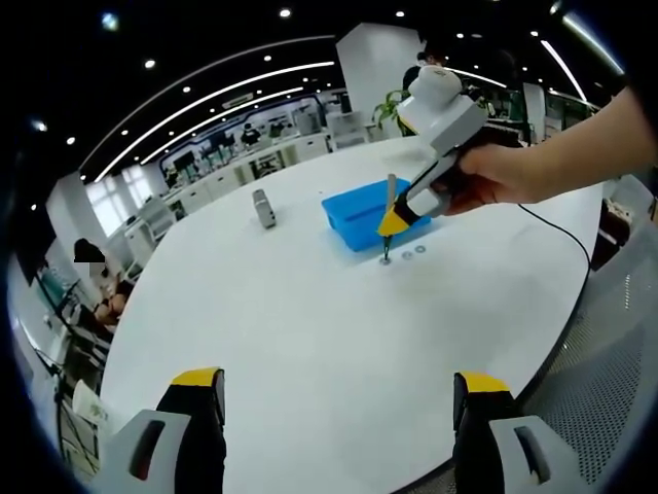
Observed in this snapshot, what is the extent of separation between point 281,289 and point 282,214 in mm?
270

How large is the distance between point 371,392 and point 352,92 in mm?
3889

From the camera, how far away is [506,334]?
0.553 feet

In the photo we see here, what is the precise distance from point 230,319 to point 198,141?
18.737 feet

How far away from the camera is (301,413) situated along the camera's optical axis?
16.3 centimetres

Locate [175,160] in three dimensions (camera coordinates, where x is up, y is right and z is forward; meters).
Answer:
(2.536, -3.921, 3.510)

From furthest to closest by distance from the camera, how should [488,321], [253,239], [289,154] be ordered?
[289,154], [253,239], [488,321]

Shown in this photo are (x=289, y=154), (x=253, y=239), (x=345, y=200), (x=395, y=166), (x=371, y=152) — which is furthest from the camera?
(x=289, y=154)

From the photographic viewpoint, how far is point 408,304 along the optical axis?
0.233m

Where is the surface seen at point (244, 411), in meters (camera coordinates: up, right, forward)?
(-0.145, -0.099, 0.169)

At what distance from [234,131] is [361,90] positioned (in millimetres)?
3285

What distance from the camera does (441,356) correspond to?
176 mm

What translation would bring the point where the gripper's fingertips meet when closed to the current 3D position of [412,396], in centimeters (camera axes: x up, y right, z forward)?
(-5.2, 5.8, 4.0)

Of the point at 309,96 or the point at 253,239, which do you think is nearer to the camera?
the point at 253,239

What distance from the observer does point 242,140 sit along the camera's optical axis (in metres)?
4.160

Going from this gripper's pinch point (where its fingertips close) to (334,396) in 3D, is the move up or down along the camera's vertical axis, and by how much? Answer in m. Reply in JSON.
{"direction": "down", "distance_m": 0.058}

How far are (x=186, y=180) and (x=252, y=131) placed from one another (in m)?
1.990

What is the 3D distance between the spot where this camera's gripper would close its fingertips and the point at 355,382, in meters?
0.079

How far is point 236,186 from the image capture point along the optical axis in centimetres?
220.5

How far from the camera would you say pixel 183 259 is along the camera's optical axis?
47.2 cm

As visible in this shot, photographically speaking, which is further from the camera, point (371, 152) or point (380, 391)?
point (371, 152)

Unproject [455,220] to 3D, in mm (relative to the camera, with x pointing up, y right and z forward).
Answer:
(82, 200, 335)

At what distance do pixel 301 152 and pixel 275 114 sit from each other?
318.5 centimetres

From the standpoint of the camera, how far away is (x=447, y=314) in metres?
0.209

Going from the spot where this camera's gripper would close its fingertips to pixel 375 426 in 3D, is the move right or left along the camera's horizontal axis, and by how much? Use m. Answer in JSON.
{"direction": "right", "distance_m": 0.025}

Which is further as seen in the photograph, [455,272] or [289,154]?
[289,154]

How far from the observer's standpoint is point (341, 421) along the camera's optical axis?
0.152 metres
